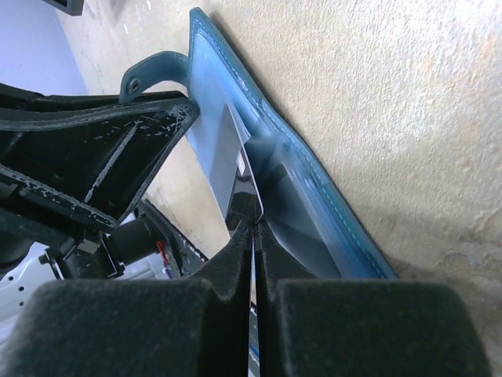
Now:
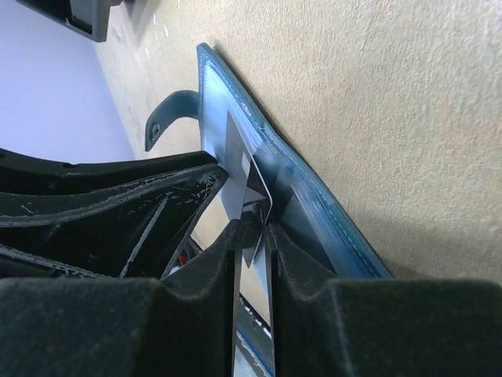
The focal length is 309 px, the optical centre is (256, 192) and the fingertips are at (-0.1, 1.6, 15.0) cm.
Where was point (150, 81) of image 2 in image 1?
[129, 59]
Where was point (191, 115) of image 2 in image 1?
[178, 79]
